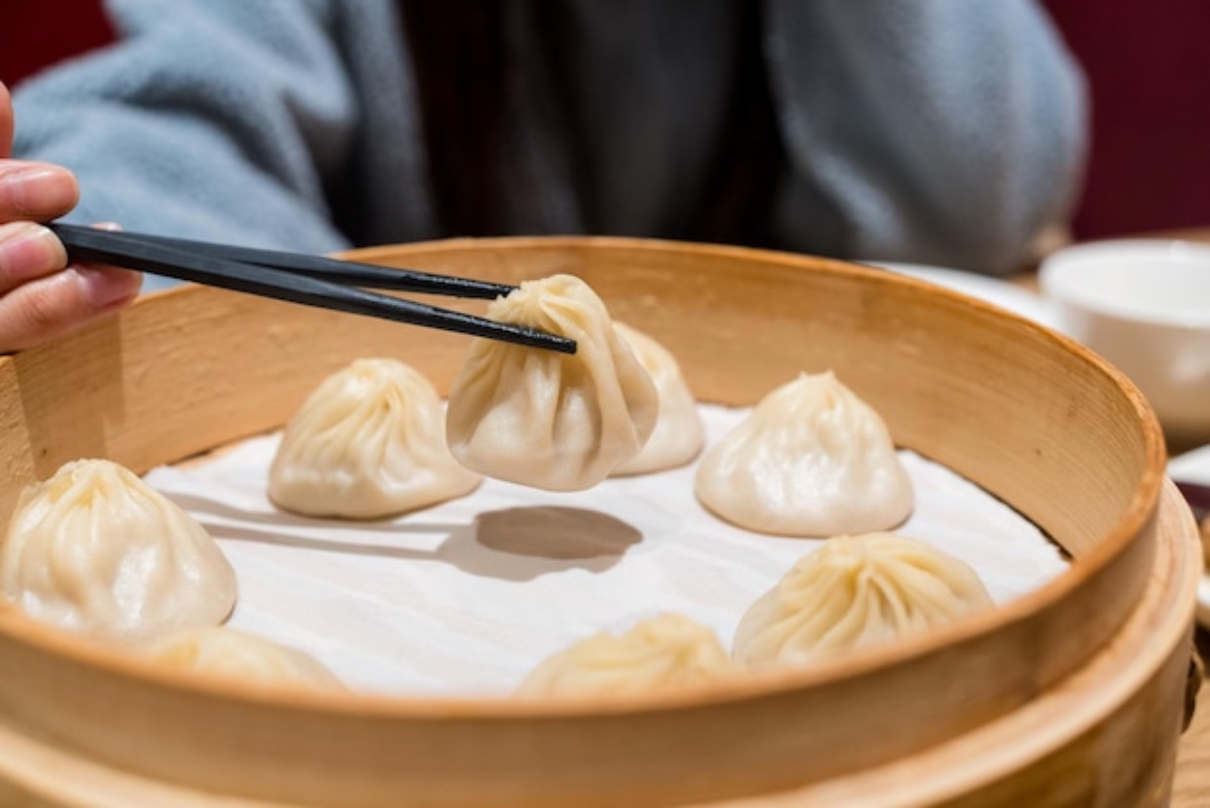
The distance from the black chopsticks at (306, 281) to the steamed dumpling at (857, 600) is 0.138 metres.
The direct distance between the dumpling held by chopsticks at (551, 395) and point (491, 662) works out to 0.065 metres.
The dumpling held by chopsticks at (551, 395) appears at a camera distance of 0.427 metres.
Of the steamed dumpling at (857, 600) and point (1011, 544), the one nearer the lens is the steamed dumpling at (857, 600).
Point (491, 662) has a depth from the camera of 0.397 metres.
